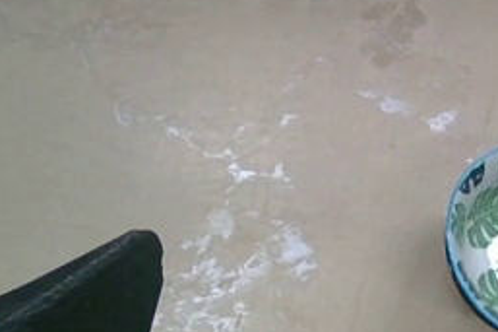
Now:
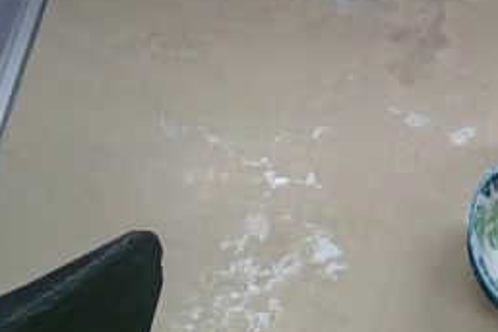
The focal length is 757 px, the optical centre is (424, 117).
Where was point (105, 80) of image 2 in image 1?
[53, 67]
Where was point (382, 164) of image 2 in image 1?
[355, 154]
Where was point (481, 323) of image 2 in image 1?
[461, 324]
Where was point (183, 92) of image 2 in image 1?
[138, 78]
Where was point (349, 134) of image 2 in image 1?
[319, 122]
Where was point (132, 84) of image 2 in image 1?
[83, 71]
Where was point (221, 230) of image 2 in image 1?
[182, 229]
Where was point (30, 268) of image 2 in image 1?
out of view
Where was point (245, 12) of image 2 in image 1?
out of view
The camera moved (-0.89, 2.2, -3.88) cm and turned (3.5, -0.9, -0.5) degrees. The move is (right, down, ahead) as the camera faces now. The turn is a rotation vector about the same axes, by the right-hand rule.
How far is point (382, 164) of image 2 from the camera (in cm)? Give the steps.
Match in image 1: (355, 154)
Lens distortion: small
Corrected for the turn = (355, 154) rotated by (-3.5, 0.9, 0.5) degrees = (366, 200)
Shift in y = 200 − 164 = 36 px
Pixels from centre = 200 − 117 = 83 px
Depth = (focal length × move down − pixels from centre × move ahead) ÷ shift = (757 × 2.2 − 83 × (-3.88)) ÷ 36 = (1665.4 − (-322.04)) ÷ 36 = 1987.44 ÷ 36 = 55.2 cm
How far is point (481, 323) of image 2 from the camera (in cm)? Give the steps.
Match in image 1: (461, 324)
Lens distortion: small
Corrected for the turn = (461, 324) rotated by (-3.5, 0.9, 0.5) degrees = (472, 375)
Shift in y = 375 − 323 = 52 px
Pixels from centre = 375 − 117 = 258 px
Depth = (focal length × move down − pixels from centre × move ahead) ÷ shift = (757 × 2.2 − 258 × (-3.88)) ÷ 52 = (1665.4 − (-1001.04)) ÷ 52 = 2666.44 ÷ 52 = 51.3 cm
